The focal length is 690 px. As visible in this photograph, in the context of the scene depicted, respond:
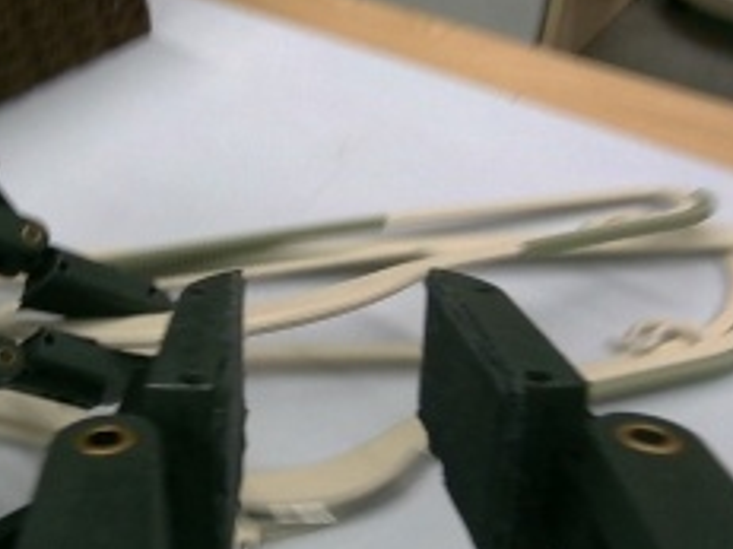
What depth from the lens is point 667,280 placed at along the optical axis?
0.30m

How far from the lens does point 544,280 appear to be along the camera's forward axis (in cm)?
29.5

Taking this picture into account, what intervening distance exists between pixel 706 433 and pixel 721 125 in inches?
9.04

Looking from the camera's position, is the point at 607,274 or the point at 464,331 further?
the point at 607,274

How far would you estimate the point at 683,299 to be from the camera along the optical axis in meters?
0.29

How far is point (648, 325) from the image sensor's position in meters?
0.28

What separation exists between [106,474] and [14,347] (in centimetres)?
10.6

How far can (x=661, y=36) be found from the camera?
1.72 m

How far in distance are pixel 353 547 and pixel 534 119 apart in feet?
0.83

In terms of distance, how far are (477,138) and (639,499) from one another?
0.32 m

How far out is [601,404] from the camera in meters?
0.25

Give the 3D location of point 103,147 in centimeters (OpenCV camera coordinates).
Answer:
(-14.1, -6.8, 35.6)

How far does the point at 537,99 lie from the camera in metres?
0.43

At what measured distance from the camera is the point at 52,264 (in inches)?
6.80

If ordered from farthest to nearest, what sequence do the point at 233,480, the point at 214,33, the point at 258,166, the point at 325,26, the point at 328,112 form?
the point at 325,26
the point at 214,33
the point at 328,112
the point at 258,166
the point at 233,480

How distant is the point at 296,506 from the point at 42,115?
0.28 meters

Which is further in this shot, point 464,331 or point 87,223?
point 87,223

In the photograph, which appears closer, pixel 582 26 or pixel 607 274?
pixel 607 274

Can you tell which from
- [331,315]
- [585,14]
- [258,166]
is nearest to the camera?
[331,315]

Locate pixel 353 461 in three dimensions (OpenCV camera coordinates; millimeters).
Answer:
(-5, 62, 228)

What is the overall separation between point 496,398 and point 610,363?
19.8cm

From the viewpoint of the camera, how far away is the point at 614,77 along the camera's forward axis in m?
0.45

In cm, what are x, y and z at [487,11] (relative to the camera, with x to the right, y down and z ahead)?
(24.7, -55.4, 150.1)
